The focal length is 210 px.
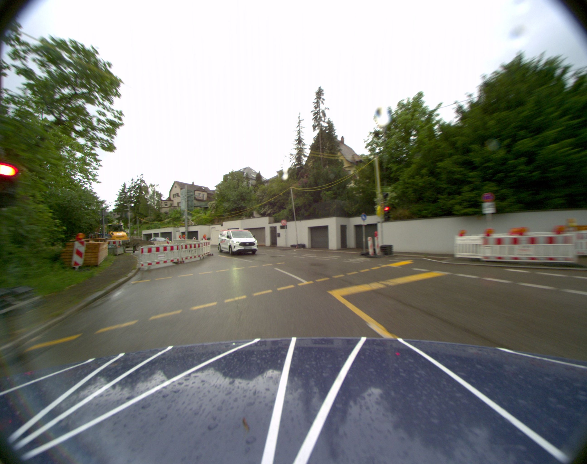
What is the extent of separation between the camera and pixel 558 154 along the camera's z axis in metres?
7.56

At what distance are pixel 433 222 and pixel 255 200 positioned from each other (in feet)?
80.9

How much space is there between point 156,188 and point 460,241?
6848 cm

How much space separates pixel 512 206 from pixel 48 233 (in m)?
19.2

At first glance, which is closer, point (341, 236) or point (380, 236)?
point (380, 236)

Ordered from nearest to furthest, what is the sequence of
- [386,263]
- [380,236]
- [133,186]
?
[386,263] < [380,236] < [133,186]

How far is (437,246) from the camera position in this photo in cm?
1172

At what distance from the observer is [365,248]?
58.4ft

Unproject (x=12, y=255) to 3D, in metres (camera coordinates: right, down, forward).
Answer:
(-8.36, 0.62, 6.12)

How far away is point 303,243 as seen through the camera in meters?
20.5

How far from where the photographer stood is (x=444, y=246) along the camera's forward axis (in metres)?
11.4

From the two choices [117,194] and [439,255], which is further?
[117,194]

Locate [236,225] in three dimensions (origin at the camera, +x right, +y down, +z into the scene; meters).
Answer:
(-8.08, -1.20, 28.61)

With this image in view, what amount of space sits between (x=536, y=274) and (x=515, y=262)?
719 mm

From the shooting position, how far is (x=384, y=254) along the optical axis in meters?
11.7

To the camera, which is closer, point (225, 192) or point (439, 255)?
point (439, 255)

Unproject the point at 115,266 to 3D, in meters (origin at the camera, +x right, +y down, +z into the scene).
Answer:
(-9.30, 1.67, 10.70)

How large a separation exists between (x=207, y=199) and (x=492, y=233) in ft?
219

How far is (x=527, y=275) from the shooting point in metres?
6.58

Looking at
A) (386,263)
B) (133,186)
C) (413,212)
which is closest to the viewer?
(386,263)

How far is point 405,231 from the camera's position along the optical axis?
42.7 feet

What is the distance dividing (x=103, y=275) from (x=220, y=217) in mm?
36060

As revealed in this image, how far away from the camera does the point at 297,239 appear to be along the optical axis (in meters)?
20.8
